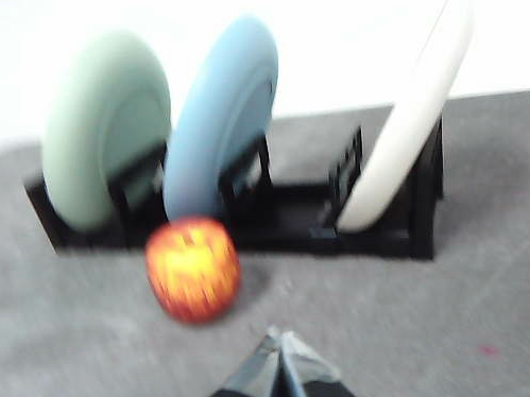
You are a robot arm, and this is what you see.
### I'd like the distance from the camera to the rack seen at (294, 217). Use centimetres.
48.0 centimetres

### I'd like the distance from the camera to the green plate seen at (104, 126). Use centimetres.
42.2 centimetres

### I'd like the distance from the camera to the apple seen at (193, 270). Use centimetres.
33.6 centimetres

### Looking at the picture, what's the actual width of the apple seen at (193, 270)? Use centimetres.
6.7 centimetres

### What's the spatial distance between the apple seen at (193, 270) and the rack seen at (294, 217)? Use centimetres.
16.9 centimetres

